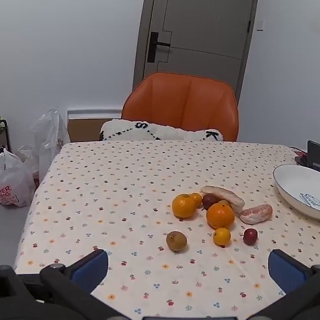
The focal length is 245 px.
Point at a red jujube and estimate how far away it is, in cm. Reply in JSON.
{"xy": [249, 236], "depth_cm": 34.5}
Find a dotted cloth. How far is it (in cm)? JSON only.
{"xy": [132, 184], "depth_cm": 44.9}
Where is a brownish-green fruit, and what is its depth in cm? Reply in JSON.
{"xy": [177, 241], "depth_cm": 31.4}
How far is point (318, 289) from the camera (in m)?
0.07
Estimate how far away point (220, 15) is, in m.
1.49
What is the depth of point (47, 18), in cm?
113.7
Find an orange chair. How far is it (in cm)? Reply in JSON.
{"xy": [182, 106], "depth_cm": 97.3}
